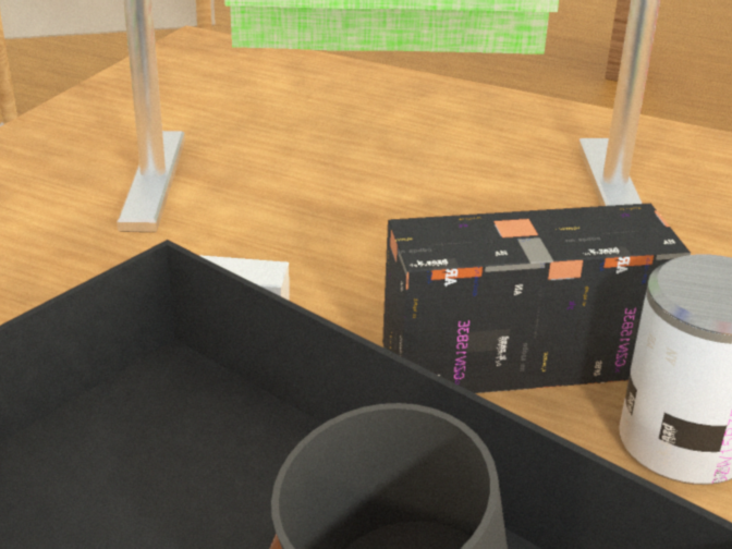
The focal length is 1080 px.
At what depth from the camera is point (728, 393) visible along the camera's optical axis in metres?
0.564

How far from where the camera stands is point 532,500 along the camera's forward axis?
21.50 inches

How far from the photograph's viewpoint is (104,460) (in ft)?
1.975

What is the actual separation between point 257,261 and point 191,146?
0.269 metres

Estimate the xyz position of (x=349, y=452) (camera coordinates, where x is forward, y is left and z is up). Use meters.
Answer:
(0.468, 0.007, -0.077)

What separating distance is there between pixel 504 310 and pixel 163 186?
343mm

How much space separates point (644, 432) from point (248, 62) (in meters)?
0.661

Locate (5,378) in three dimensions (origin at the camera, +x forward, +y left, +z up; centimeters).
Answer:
(59.7, 20.2, -5.8)

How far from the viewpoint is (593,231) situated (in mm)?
651

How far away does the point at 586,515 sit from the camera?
52.6cm

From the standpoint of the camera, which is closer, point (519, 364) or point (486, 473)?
point (486, 473)

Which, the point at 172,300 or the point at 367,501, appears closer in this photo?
the point at 367,501

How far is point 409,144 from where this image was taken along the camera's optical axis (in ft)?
3.154

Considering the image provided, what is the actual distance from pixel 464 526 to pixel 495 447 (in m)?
0.064

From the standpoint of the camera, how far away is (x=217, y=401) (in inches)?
25.53

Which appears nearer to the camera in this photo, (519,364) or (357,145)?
(519,364)

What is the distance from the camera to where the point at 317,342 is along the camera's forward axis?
60.5 centimetres
